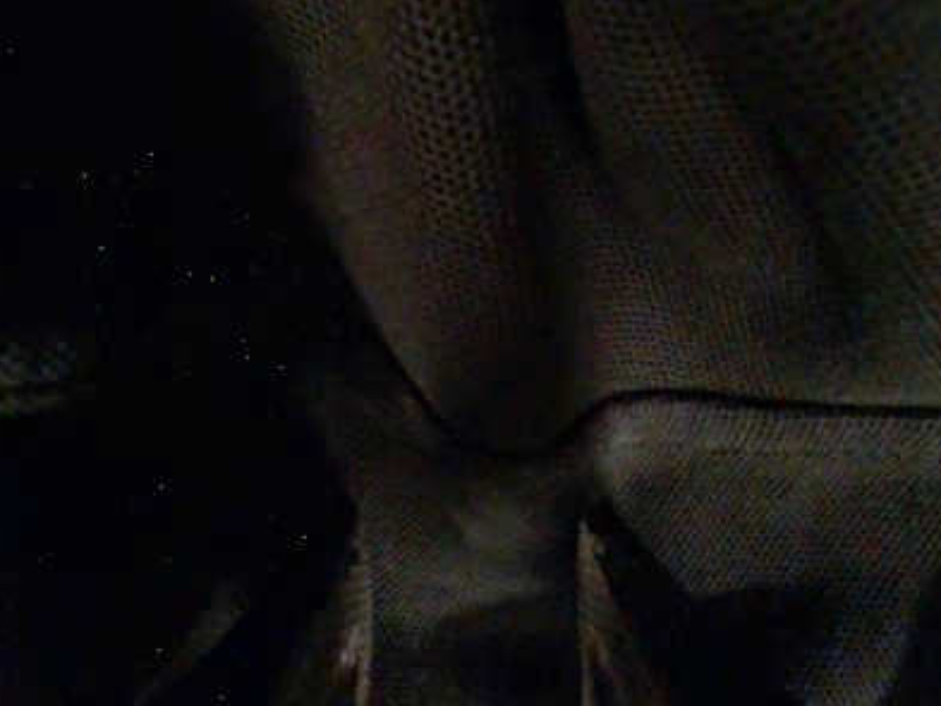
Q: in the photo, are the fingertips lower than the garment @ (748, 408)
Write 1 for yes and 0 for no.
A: 1
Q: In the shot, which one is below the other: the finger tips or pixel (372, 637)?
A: pixel (372, 637)
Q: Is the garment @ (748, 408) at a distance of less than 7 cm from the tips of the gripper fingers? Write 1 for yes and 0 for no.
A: 1
